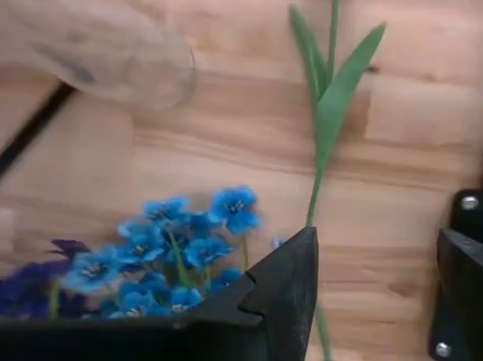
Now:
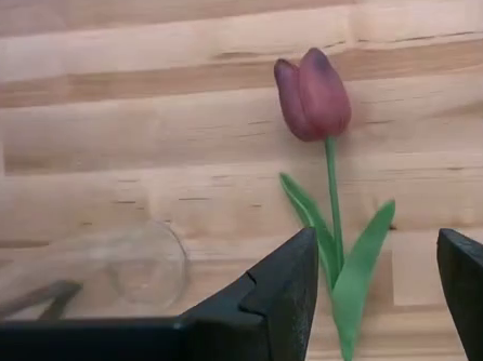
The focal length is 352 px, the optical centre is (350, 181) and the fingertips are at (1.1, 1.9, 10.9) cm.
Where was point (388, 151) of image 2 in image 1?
[386, 0]
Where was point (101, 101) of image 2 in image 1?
out of view
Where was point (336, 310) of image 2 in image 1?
[318, 124]
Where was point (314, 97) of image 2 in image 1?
out of view
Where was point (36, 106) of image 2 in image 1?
out of view
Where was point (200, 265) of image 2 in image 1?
[207, 76]
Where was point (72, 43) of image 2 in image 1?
out of view
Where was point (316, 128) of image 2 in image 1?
out of view
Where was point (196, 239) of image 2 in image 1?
[206, 52]
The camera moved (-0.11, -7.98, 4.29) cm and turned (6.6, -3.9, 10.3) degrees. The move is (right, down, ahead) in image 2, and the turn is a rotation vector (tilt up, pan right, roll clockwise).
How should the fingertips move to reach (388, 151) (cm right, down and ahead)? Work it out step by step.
In image 1: (386, 0)
Lens distortion: small
With the camera's turn undone = (386, 0) rotated by (-6.6, 3.9, -10.3) degrees = (380, 42)
Disparity in y = 42 - 151 = -109 px
Pixels from centre = 42 - 181 = -139 px
Depth = (focal length * move down - pixels from centre * move ahead) / disparity = (352 * (-7.98) - (-139) * 4.29) / (-109) = (-2808.96 - (-596.31)) / (-109) = -2212.65 / (-109) = 20.3 cm
Right of the camera = (x - centre x) * depth / focal length = (388 - 350) * 20.3 / 352 = 2.2 cm
Down from the camera = (y - centre y) * depth / focal length = (151 - 181) * 20.3 / 352 = -1.7 cm
Offset = (right, down, depth) - fingertips = (2.2, -1.7, 20.3) - (1.1, 1.9, 10.9) = (1.1, -3.6, 9.4) cm
Between the fingers? no
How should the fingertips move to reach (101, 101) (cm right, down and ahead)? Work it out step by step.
In image 1: out of view, so can't triangulate
Estimated depth ~ 21.8 cm
Right of the camera ~ -15.6 cm
Down from the camera ~ -5.0 cm
Offset = (right, down, depth) - fingertips = (-15.6, -5.0, 21.8) - (1.1, 1.9, 10.9) = (-16.7, -6.9, 10.9) cm
Between the fingers? no
